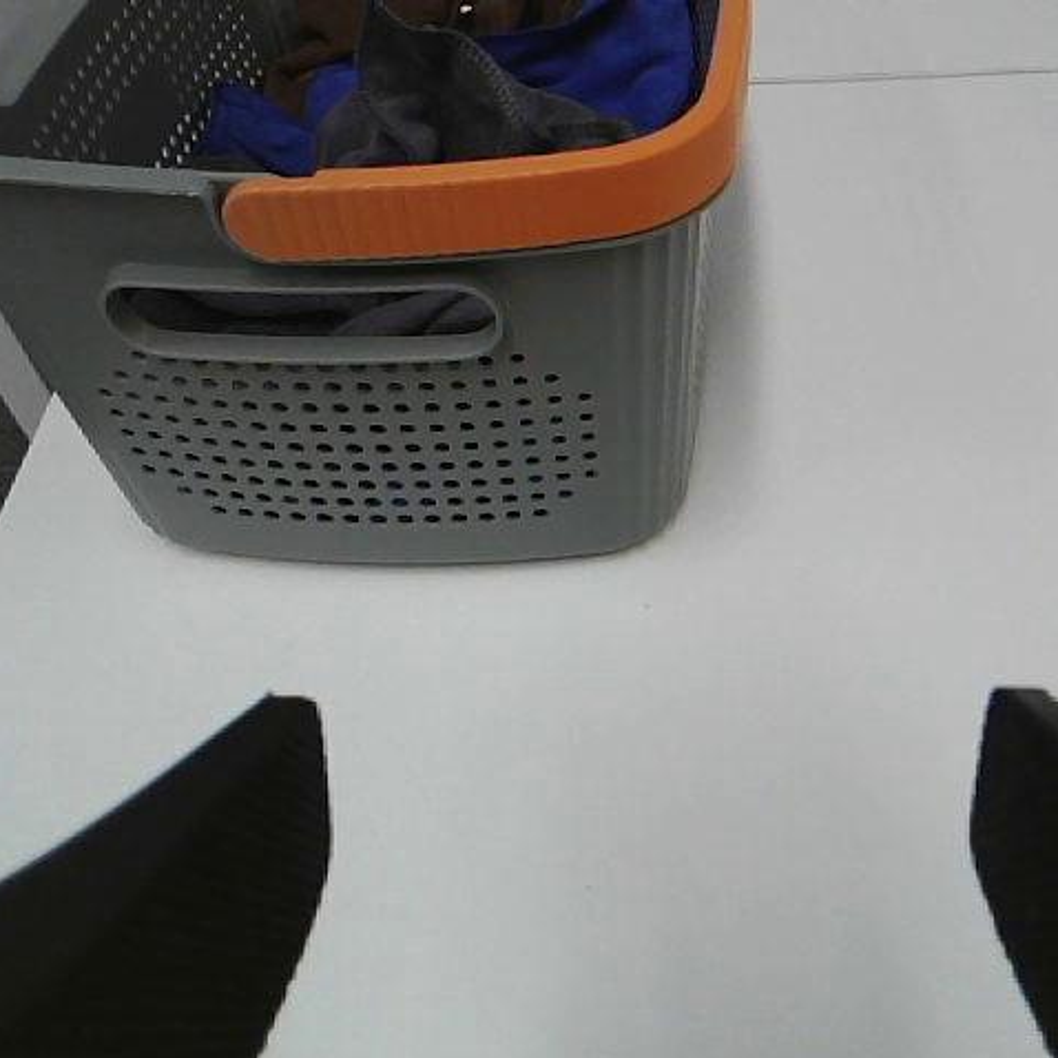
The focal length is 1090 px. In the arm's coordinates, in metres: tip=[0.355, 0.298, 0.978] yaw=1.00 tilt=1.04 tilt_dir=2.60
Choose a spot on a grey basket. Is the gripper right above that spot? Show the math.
Grey basket: at (410, 457)
Where the gripper would land: below the picture
Gap right in the picture ≈ -0.087 m
Gap up in the picture ≈ 0.196 m
Picture right, in the arm's axes = (cos(yaw), sin(yaw)) = (cos(1.00), sin(1.00)) = (0.540, 0.841)
Picture up, in the arm's axes = (-sin(yaw), cos(yaw)) = (-0.841, 0.540)
Move = gap right * picture right + gap up * picture up = -0.087 * (0.540, 0.841) + 0.196 * (-0.841, 0.540) = (-0.212, 0.033) m
Goal = tip + move = (0.355, 0.298) + (-0.212, 0.033) = (0.143, 0.331) m
Length of the move = sqrt((-0.212)^2 + 0.033^2) = 0.215 m
Lined up (within 0.02 m)? 0.215 >= 0.02, so no
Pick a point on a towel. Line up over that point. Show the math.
Towel: at (423, 109)
Where the gripper would land: below the picture
Gap right in the picture ≈ -0.100 m
Gap up in the picture ≈ 0.368 m
Picture right, in the arm's axes = (cos(yaw), sin(yaw)) = (cos(1.00), sin(1.00)) = (0.540, 0.841)
Picture up, in the arm's axes = (-sin(yaw), cos(yaw)) = (-0.841, 0.540)
Move = gap right * picture right + gap up * picture up = -0.100 * (0.540, 0.841) + 0.368 * (-0.841, 0.540) = (-0.363, 0.115) m
Goal = tip + move = (0.355, 0.298) + (-0.363, 0.115) = (-0.008, 0.413) m
Length of the move = sqrt((-0.363)^2 + 0.115^2) = 0.381 m
Lined up before the move (within 0.02 m)? 0.381 >= 0.02, so no
